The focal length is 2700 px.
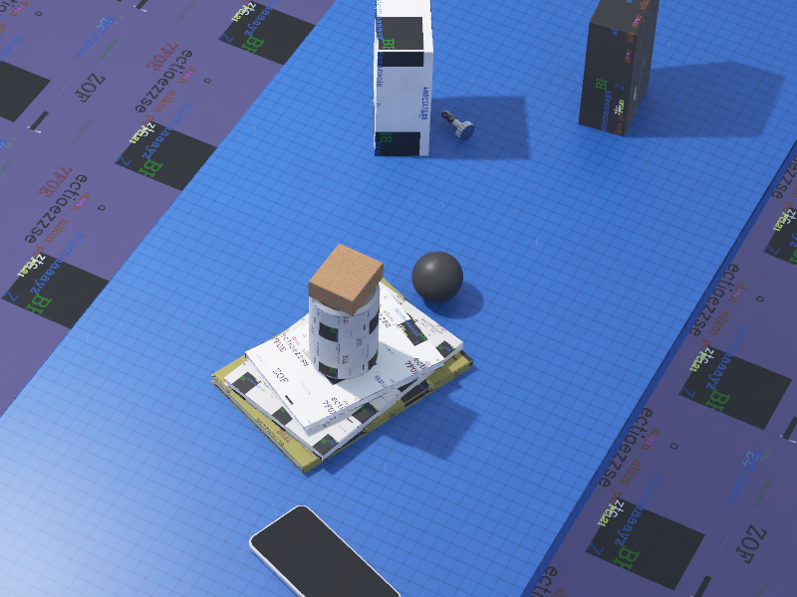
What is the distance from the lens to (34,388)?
2.883 metres

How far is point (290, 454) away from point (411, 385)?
156mm

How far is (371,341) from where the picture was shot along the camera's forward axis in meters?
2.830

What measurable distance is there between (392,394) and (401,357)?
0.045 meters

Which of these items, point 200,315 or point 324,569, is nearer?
point 324,569

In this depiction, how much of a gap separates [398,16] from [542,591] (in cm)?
100.1

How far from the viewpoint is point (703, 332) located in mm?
4016

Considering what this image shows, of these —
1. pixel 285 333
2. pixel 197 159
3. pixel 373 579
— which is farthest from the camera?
pixel 197 159

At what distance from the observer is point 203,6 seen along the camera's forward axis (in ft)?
14.617

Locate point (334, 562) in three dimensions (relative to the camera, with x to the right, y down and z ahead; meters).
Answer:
(-0.065, 0.268, 2.734)

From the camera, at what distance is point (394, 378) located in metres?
2.863

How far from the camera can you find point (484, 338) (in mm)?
2946

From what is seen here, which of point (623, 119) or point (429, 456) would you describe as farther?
point (623, 119)

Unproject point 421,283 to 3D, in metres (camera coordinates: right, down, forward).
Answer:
(0.026, -0.017, 2.944)

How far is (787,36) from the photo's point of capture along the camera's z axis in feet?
10.745

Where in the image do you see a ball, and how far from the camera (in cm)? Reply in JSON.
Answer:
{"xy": [437, 277], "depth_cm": 293.7}

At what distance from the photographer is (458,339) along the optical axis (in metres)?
2.915

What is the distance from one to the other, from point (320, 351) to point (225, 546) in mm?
234
